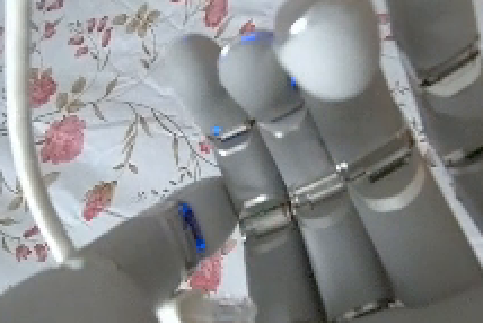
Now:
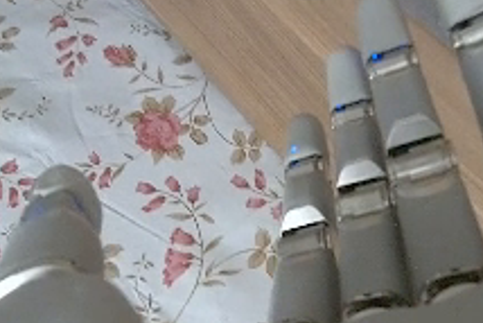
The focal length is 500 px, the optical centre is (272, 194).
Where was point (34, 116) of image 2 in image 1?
out of view
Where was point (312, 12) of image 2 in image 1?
out of view
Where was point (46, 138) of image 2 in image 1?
out of view
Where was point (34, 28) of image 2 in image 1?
out of view
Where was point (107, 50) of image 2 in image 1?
out of view
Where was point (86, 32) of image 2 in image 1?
out of view
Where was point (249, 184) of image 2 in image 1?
out of view
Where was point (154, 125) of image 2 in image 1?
out of view
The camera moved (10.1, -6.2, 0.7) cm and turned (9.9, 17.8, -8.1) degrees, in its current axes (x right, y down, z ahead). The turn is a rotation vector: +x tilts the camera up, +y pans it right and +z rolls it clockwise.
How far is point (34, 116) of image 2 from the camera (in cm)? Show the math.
Match in image 1: out of view, so can't triangulate
Depth by eye ~ 57.9 cm
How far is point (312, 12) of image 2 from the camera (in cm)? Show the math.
Match in image 1: out of view, so can't triangulate
Depth by eye ~ 40.3 cm
